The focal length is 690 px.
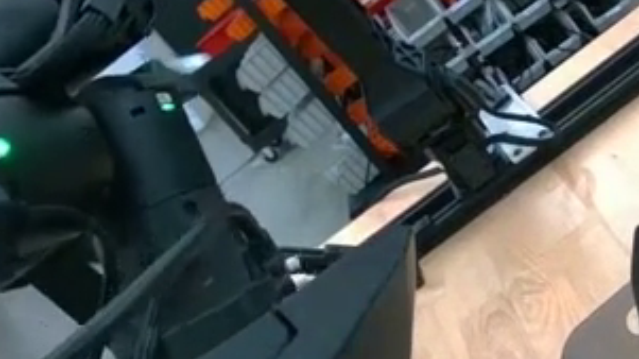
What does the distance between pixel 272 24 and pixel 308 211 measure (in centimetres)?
121.3

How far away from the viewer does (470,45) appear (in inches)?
86.29

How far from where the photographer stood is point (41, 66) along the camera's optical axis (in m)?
0.278

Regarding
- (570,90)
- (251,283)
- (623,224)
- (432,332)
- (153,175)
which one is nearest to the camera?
(251,283)

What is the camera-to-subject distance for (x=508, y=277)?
55.4 cm

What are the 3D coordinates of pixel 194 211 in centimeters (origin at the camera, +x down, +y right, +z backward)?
(1.2, -4.9, -29.7)

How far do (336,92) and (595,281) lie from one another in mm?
2279

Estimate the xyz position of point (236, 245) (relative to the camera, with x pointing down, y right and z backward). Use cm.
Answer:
(2.6, -3.1, -28.6)

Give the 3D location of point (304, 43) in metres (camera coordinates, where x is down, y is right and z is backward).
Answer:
(-0.522, -0.048, -2.664)

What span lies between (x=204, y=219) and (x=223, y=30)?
8.264 ft

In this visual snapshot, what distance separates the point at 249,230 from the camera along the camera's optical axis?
0.311 metres

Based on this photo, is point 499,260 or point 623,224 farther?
point 499,260

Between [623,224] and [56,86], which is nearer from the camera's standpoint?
[56,86]

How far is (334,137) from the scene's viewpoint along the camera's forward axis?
9.386ft

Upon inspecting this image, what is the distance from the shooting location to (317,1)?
562 millimetres

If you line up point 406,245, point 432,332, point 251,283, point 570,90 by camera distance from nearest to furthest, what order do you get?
point 406,245
point 251,283
point 432,332
point 570,90

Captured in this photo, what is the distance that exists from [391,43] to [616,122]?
22.6 centimetres

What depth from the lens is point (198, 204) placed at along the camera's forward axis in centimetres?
29.8

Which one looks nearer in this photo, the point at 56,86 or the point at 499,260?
the point at 56,86

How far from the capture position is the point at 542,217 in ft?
1.905

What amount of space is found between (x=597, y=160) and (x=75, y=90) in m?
0.452

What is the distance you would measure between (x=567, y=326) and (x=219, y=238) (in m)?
0.286

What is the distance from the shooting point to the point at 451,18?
2.160 m
